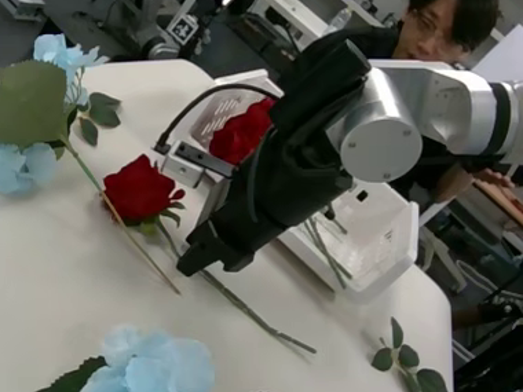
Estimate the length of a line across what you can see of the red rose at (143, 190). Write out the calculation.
Real size ≈ 6.4 cm
Opposite edges: (127, 165), (158, 214)
Apparent size = √((158 - 127)² + (214 - 165)²) = 58 px
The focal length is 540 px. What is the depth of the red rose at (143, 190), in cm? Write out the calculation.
Distance from the camera = focal length × real size / apparent size = 540 × 6.4 / 58 = 59.6 cm
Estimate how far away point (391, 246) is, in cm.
84.1
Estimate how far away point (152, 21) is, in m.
2.386
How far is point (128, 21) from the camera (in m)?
2.472
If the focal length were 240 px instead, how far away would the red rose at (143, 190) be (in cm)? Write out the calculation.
Distance from the camera = focal length × real size / apparent size = 240 × 6.4 / 58 = 26.5 cm
